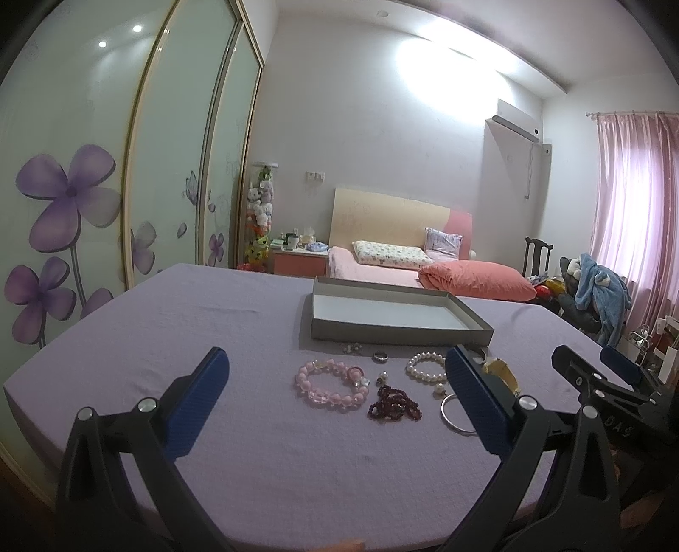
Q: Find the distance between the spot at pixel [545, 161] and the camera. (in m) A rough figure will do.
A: 2.35 metres
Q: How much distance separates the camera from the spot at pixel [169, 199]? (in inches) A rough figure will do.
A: 43 inches
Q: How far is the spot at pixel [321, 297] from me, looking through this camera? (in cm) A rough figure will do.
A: 55 centimetres
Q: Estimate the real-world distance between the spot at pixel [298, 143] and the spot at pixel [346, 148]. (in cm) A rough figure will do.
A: 45 centimetres
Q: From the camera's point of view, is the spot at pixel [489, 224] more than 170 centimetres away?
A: yes
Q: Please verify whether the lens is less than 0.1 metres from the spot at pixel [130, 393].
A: no
